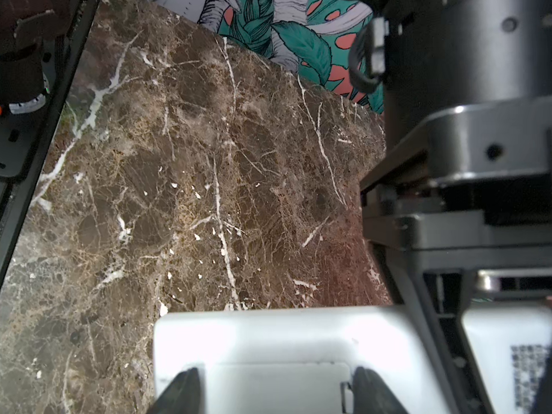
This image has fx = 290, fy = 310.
Operator: Along the approach vector, what's the offset from the TCP to the remote control located at (266, 333) in mm?
Robot: To be level with the remote control located at (266, 333), the gripper must still advance 13 mm.
Operator: From fingertips to the battery cover located at (277, 404), what's the distance in mm?
Robot: Measured from the fingertips, the battery cover located at (277, 404) is 9 mm away.
Operator: How far left/right must the TCP travel to sit in line with the remote control located at (266, 333) in mm?
Robot: The side-to-side move that centers the gripper on the remote control located at (266, 333) is 1 mm to the left.
